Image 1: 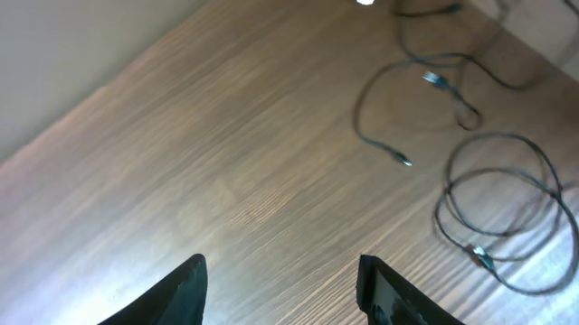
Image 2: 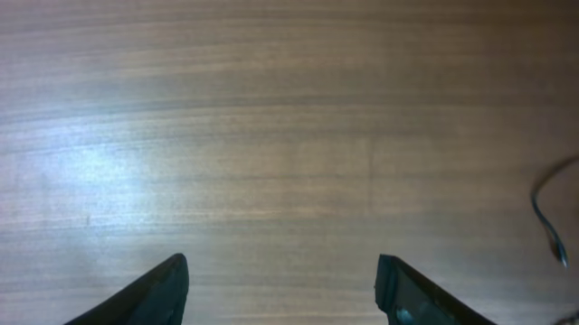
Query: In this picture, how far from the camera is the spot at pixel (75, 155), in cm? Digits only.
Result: 40.1
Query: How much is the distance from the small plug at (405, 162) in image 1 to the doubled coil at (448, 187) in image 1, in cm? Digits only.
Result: 6.8
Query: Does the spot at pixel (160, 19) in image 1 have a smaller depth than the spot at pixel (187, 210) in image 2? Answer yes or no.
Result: no
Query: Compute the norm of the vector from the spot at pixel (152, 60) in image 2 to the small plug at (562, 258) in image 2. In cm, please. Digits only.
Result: 59.9
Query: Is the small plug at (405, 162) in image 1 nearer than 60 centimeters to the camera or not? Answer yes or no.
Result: yes
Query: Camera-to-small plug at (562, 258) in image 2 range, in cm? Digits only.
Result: 36.2
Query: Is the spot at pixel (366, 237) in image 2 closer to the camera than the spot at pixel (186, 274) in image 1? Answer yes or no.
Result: no
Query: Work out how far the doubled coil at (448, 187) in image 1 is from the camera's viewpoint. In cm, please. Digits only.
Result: 41.3
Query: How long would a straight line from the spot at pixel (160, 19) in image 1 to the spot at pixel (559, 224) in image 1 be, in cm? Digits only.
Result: 69.3
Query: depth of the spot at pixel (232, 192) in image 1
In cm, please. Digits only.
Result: 45.4
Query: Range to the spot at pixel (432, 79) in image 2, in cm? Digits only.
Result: 40.0
